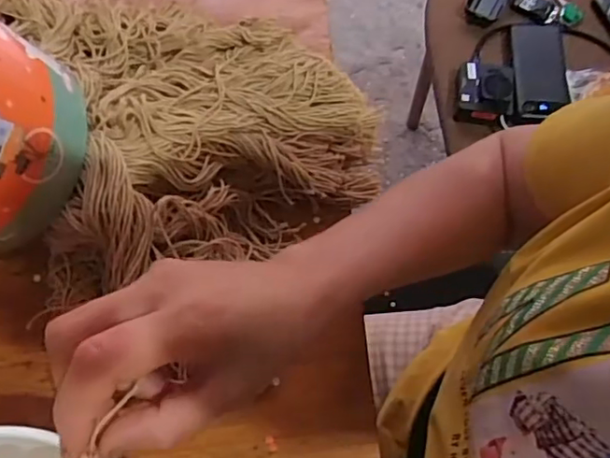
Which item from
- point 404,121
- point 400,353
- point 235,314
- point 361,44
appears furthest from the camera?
point 361,44

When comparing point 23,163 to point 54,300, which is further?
point 54,300

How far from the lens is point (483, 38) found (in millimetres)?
819

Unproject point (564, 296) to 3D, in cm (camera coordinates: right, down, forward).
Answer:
(12.3, 3.2, 26.9)

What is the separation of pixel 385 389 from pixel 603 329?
0.300 meters

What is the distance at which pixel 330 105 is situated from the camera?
0.411m

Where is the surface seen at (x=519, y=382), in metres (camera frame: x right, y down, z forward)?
(0.106, 0.076, 0.280)

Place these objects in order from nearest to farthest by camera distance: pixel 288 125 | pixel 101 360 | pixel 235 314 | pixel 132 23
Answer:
pixel 101 360
pixel 235 314
pixel 288 125
pixel 132 23

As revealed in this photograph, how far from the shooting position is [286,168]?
0.387 m

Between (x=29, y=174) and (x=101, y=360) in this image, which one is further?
(x=29, y=174)

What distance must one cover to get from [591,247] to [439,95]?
1.878 feet

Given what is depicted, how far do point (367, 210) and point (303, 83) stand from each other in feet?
0.374

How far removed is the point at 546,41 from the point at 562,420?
702 mm

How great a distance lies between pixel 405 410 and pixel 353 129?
240mm

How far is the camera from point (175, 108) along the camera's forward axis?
383 millimetres

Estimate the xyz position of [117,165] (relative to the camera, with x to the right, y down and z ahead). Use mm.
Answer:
(-111, -37, 336)

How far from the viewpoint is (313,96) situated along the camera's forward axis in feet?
1.339

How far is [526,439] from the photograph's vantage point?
0.903ft

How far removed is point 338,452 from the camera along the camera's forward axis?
363 mm

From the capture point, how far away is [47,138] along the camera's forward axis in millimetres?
312

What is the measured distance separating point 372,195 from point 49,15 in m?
0.268

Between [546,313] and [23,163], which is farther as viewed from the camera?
[23,163]

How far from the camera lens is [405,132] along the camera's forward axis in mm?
1224
